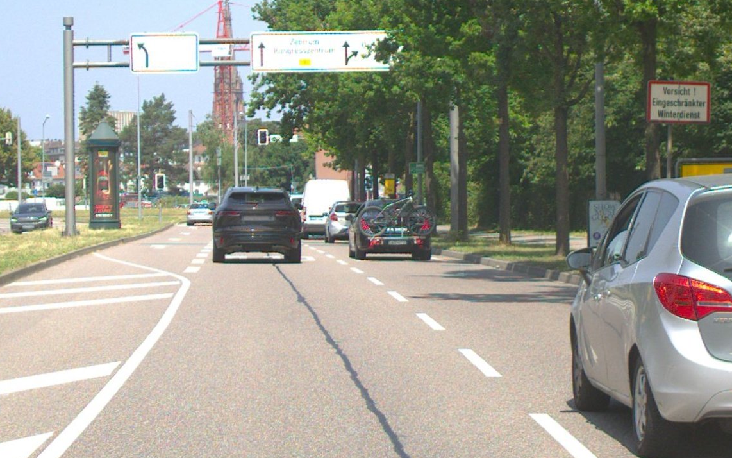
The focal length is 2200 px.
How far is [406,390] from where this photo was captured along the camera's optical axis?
1608 cm

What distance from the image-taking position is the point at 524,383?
16597mm

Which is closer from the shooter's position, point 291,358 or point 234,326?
point 291,358

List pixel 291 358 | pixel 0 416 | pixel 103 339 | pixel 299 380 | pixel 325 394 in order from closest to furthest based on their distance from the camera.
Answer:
pixel 0 416 < pixel 325 394 < pixel 299 380 < pixel 291 358 < pixel 103 339

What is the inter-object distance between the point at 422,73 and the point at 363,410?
184 ft

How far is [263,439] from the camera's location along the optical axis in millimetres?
12979

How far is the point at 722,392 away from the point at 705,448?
330 millimetres

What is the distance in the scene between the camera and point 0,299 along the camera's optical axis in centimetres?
2789

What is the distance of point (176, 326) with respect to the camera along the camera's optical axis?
75.7 ft

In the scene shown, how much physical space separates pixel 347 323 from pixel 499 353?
447cm

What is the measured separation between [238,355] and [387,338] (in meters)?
2.59

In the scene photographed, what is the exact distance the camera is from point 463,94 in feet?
250

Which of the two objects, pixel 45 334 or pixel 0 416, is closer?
pixel 0 416

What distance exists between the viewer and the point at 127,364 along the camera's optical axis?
18223 millimetres

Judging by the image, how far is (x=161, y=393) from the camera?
1569 cm

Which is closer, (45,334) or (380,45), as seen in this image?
(45,334)

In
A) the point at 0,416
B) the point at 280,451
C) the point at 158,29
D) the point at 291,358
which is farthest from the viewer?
the point at 158,29

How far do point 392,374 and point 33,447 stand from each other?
18.0ft

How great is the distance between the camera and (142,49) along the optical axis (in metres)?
69.9

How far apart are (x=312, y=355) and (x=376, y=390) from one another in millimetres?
3329

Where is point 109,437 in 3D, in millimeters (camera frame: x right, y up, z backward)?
(-1515, -1223, -12951)

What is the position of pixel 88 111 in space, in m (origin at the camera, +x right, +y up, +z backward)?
(-8.88, 3.73, -69.97)

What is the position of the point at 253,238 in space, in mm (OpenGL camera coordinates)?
(-2379, -200, -46408)
